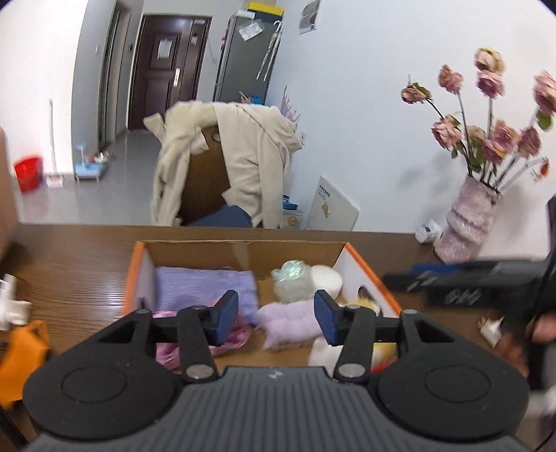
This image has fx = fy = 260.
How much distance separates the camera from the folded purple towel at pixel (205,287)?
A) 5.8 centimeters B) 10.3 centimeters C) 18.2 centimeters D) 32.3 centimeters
D
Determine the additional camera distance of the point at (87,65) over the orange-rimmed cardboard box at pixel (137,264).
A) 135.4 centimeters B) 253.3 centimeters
A
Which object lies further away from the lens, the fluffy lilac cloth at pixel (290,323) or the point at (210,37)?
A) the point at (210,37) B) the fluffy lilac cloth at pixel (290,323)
A
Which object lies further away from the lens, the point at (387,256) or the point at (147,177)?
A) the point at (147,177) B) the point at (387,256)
A
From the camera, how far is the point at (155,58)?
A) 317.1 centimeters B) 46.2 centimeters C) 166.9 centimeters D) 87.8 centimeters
A
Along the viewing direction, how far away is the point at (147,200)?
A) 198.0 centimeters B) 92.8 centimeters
A
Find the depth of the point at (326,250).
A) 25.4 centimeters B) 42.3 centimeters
B
